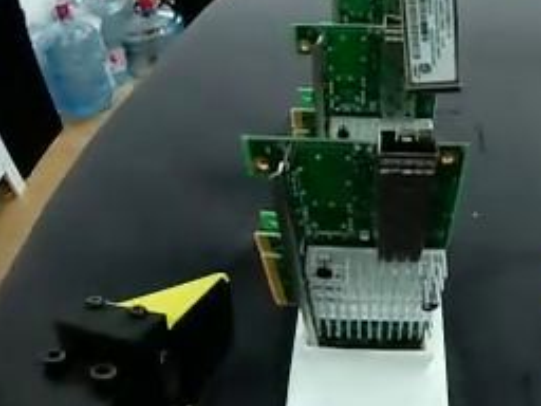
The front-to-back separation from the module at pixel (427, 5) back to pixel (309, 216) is 1.5 inches.
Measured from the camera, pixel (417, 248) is 5.3 inches away.
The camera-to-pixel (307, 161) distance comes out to 5.2 inches.
